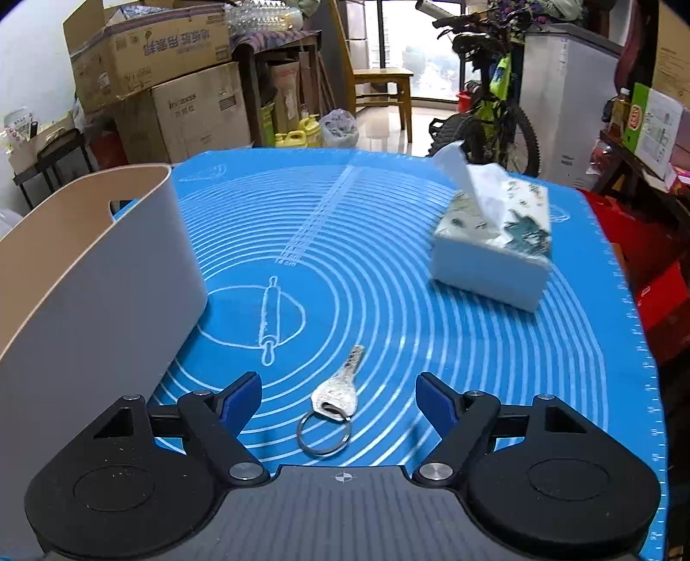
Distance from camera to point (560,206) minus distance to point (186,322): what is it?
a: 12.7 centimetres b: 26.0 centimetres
a
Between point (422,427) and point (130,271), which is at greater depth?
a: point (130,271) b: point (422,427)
b
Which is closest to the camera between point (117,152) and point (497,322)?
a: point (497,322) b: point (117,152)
a
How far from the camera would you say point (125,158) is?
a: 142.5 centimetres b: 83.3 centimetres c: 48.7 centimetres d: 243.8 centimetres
b
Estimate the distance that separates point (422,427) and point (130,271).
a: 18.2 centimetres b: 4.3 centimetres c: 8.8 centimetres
a
